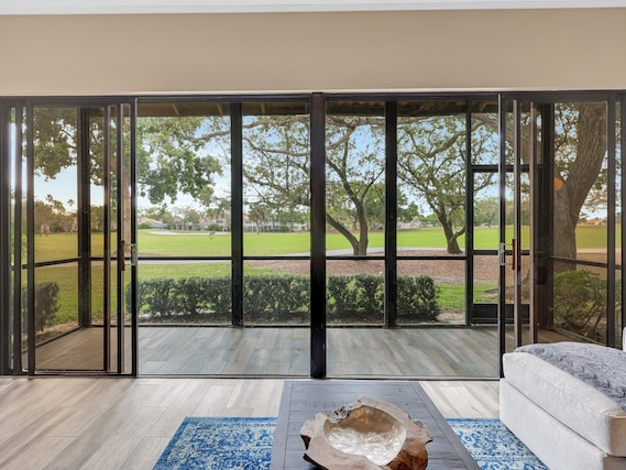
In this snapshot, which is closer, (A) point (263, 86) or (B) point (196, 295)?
(A) point (263, 86)

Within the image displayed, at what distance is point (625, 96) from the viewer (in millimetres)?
3563

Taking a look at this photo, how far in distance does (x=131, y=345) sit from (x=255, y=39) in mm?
2706

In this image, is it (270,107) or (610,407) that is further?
(270,107)

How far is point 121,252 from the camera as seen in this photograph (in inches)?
142

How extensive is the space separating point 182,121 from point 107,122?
2.43 metres

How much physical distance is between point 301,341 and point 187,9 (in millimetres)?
3320

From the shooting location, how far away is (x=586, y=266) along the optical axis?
360cm

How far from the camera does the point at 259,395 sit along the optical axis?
3251 millimetres

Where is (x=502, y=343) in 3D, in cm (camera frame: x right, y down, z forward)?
(155, 89, 362)

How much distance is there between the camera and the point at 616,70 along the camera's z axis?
348 cm

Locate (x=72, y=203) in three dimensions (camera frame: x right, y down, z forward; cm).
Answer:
(-202, -27, 363)

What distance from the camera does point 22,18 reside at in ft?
11.5

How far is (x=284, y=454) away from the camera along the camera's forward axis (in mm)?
1574

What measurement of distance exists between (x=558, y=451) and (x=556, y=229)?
6.59ft

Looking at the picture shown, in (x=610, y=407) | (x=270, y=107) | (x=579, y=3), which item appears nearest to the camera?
(x=610, y=407)

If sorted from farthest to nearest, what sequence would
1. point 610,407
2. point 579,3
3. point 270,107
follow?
point 270,107 → point 579,3 → point 610,407

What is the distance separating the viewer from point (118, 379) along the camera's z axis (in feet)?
11.7

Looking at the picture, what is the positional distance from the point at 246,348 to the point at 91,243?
6.03 feet

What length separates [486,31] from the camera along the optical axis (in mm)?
3500

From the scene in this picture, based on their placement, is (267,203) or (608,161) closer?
(608,161)

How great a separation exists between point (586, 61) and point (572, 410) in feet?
9.19

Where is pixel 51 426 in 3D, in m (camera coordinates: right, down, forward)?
(-1.64, 1.20, 2.71)
